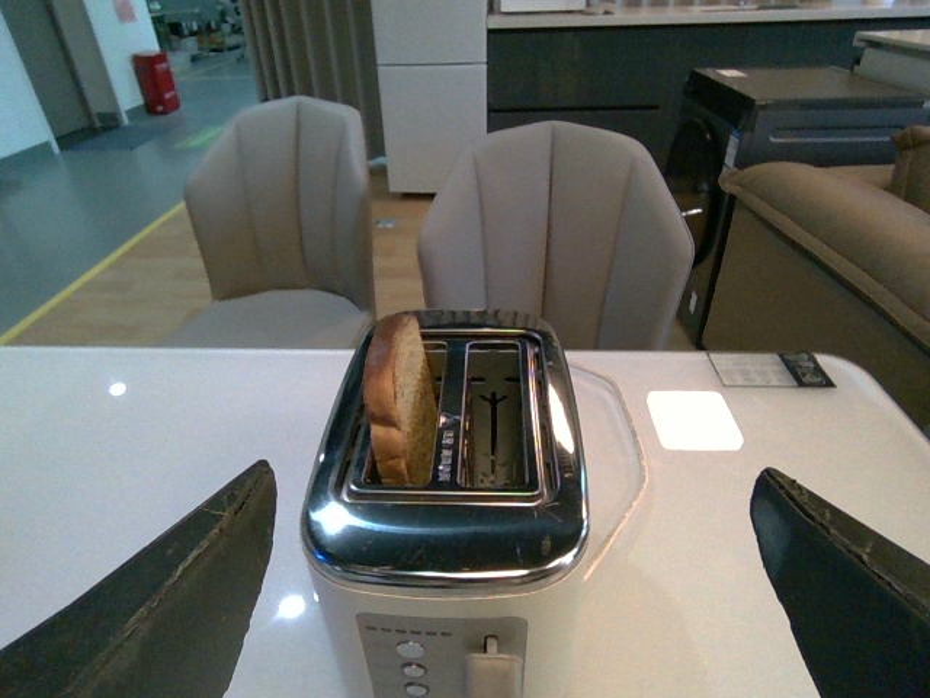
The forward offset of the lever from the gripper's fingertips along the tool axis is 10.2 centimeters.
